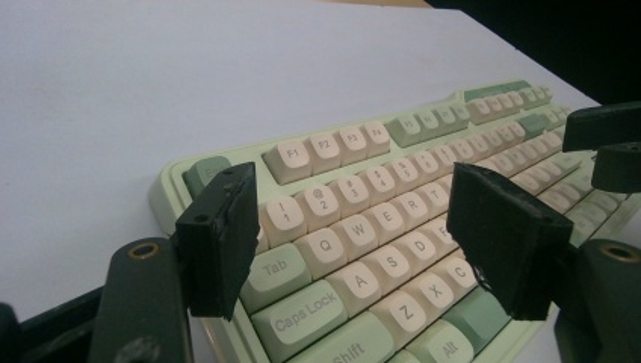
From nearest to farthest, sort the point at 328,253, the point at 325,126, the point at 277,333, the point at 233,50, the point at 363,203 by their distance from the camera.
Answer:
the point at 277,333
the point at 328,253
the point at 363,203
the point at 325,126
the point at 233,50

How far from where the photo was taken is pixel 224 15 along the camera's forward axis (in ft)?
0.991

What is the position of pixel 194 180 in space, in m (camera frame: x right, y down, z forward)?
(-0.049, 0.000, 0.128)

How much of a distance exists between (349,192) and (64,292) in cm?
11.7

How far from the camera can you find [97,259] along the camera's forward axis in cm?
13.0

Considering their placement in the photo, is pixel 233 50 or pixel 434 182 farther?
pixel 233 50

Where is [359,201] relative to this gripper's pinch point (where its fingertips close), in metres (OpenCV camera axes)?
(0.007, 0.003, 0.036)

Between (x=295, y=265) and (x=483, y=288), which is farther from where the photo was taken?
(x=483, y=288)

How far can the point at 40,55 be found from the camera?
0.198 meters

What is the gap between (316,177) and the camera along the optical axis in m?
0.155

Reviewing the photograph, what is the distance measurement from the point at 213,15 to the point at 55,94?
163 mm

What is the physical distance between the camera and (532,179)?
0.690ft

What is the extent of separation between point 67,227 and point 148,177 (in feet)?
0.131

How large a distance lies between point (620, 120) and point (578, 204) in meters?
0.068

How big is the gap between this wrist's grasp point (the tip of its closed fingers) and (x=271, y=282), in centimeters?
3.9

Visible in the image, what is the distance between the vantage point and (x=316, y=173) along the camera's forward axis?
158 millimetres

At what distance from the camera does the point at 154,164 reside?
169 mm

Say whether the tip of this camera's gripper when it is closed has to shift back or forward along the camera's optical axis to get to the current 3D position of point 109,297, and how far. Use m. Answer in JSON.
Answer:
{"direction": "back", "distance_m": 0.054}

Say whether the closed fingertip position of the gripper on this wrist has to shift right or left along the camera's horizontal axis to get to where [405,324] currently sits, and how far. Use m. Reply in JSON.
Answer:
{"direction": "right", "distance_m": 0.021}

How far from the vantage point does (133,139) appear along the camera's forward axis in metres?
0.176

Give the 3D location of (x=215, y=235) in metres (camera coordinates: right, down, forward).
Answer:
(-0.022, 0.012, 0.071)

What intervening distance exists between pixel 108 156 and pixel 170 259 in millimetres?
125

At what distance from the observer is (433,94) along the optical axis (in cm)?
31.9

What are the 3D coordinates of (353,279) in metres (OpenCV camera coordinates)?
(0.013, 0.037, 0.124)

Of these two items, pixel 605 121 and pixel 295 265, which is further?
pixel 605 121

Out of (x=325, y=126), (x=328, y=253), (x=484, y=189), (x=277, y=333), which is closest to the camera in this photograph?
(x=484, y=189)

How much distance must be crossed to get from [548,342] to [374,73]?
0.245m
